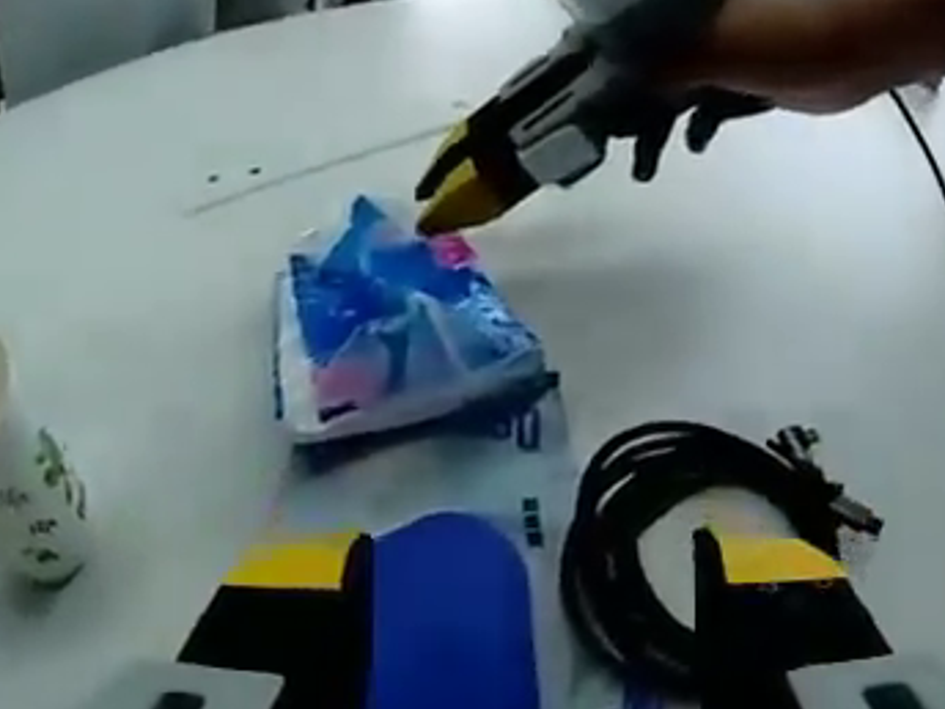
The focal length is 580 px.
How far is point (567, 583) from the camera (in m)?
0.169
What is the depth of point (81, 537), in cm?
16.0
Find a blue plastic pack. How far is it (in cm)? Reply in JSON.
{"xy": [394, 328], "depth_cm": 19.2}
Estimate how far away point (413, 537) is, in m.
0.180
